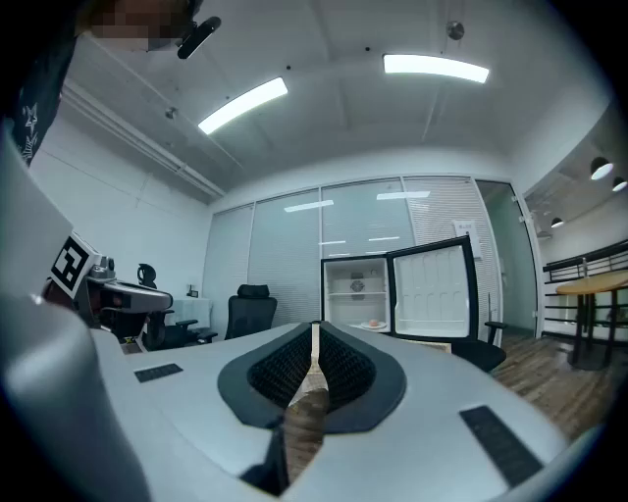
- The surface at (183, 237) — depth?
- 2.19 m
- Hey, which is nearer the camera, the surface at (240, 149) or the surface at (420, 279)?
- The surface at (420, 279)
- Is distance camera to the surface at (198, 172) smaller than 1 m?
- No
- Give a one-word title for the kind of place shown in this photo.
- Office
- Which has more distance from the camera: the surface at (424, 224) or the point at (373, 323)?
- The surface at (424, 224)
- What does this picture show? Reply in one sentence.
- A wide fisheye view of an office room with a gripper in the foreground, an open fridge with a black frame, black office chairs, glass partitions and ceiling lights.
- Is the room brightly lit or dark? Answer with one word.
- Bright
